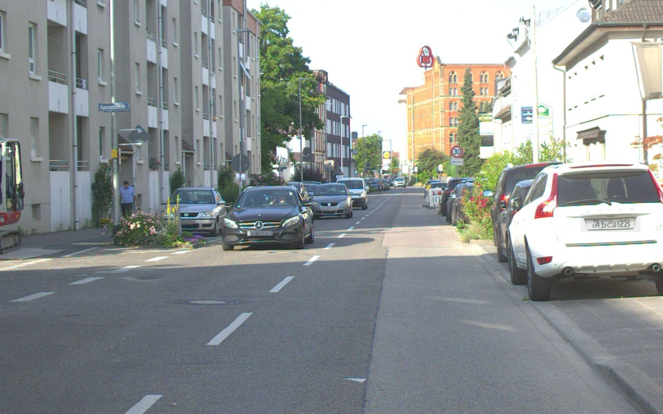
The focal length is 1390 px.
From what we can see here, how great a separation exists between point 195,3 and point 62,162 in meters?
29.5

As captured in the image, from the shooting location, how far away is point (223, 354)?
12043mm

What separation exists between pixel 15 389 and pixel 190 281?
1057cm

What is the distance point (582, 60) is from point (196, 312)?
50110mm

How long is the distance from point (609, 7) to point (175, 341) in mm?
51432

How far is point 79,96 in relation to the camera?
145 ft

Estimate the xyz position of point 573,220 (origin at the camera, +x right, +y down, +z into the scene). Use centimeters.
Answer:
(283, 16, 1620)

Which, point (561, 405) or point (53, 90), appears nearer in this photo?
point (561, 405)

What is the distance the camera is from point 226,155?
78.9 meters

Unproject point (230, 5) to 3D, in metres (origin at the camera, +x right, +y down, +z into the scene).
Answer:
(-5.82, -11.50, 79.48)

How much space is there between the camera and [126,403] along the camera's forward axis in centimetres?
935

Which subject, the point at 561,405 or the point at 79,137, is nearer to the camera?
the point at 561,405

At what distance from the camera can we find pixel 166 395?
381 inches

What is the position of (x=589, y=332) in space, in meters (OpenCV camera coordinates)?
(2.55, 1.23, 13.67)

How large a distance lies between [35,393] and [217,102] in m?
66.7

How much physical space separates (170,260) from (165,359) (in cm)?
1497

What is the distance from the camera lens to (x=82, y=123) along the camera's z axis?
44748 mm

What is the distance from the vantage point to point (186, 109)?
211ft

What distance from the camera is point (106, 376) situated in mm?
10694

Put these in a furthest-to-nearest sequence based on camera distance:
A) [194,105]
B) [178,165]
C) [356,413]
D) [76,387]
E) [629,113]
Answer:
[194,105] → [178,165] → [629,113] → [76,387] → [356,413]

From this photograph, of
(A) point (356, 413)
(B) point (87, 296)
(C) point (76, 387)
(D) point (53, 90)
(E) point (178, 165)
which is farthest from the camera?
(E) point (178, 165)

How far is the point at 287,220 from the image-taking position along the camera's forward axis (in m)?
30.7

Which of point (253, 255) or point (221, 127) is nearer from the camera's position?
point (253, 255)
